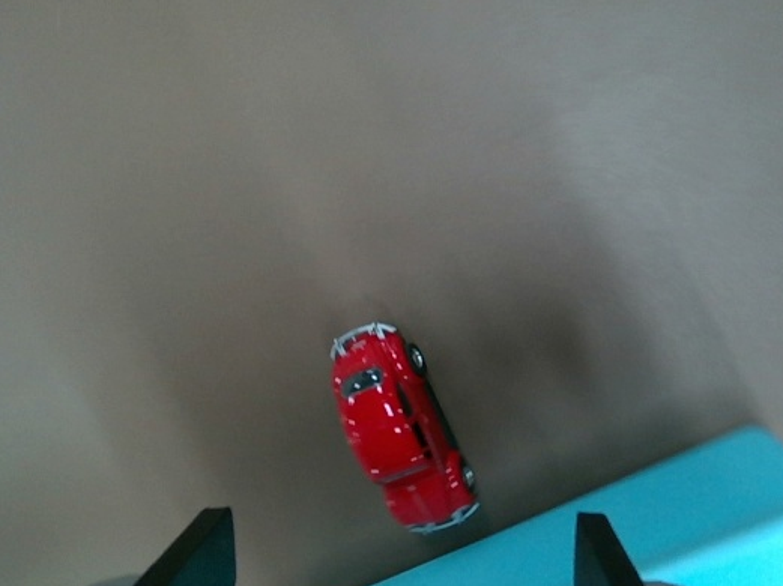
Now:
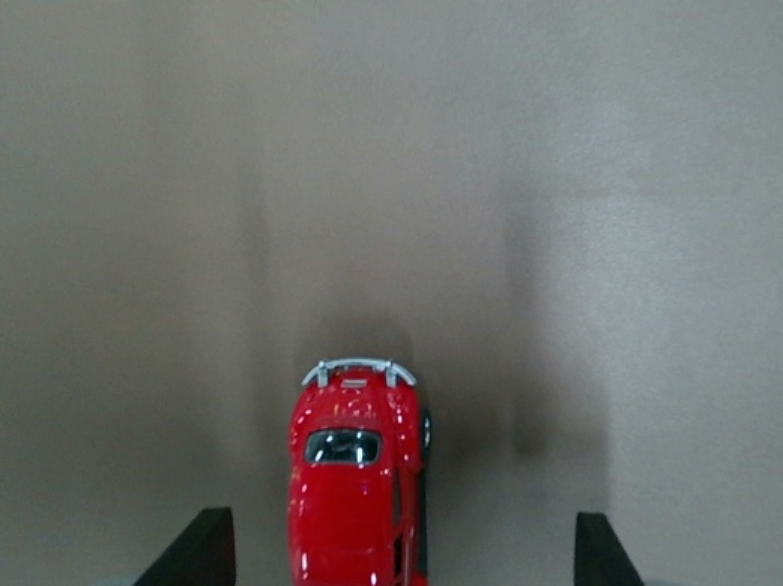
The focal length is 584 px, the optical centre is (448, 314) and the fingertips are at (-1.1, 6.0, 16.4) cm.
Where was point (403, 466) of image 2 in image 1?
[404, 383]
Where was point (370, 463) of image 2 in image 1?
[381, 390]
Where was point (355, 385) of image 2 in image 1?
[360, 345]
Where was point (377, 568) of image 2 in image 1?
[410, 449]
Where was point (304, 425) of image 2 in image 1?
[339, 382]
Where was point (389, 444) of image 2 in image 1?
[389, 374]
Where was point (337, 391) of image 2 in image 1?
[351, 353]
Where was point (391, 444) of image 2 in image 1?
[390, 373]
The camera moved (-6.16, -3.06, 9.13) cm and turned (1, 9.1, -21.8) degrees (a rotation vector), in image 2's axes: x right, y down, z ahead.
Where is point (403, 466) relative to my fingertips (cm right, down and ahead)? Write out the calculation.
In image 1: (404, 383)
Lens distortion: small
Without the rotation = (404, 383) rotated by (-1, -9.1, 21.8) degrees = (285, 355)
Shift in x = 285 - 403 = -118 px
Pixels from centre = 285 - 448 = -163 px
Depth = (focal length * move right - pixels from centre * move ahead) / shift = (584 * (-6.16) - (-163) * 9.13) / (-118) = (-3597.44 - (-1488.19)) / (-118) = -2109.25 / (-118) = 17.9 cm
Right of the camera = (x - centre x) * depth / focal length = (403 - 448) * 17.9 / 584 = -1.4 cm
Down from the camera = (y - centre y) * depth / focal length = (466 - 314) * 17.9 / 584 = 4.7 cm
Offset = (right, down, depth) - fingertips = (-1.4, 4.7, 17.9) - (-1.1, 6.0, 16.4) = (-0.3, -1.3, 1.5) cm
Is that point where the fingertips would close? no
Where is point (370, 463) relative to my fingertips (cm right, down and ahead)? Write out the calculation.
In image 1: (381, 390)
Lens distortion: small
Without the rotation = (381, 390) rotated by (-1, -9.1, 21.8) degrees = (260, 354)
Shift in x = 260 - 370 = -110 px
Pixels from centre = 260 - 448 = -188 px
Depth = (focal length * move right - pixels from centre * move ahead) / shift = (584 * (-6.16) - (-188) * 9.13) / (-110) = (-3597.44 - (-1716.44)) / (-110) = -1881 / (-110) = 17.1 cm
Right of the camera = (x - centre x) * depth / focal length = (370 - 448) * 17.1 / 584 = -2.3 cm
Down from the camera = (y - centre y) * depth / focal length = (463 - 314) * 17.1 / 584 = 4.4 cm
Offset = (right, down, depth) - fingertips = (-2.3, 4.4, 17.1) - (-1.1, 6.0, 16.4) = (-1.2, -1.6, 0.7) cm
Is that point where the fingertips would close? maybe
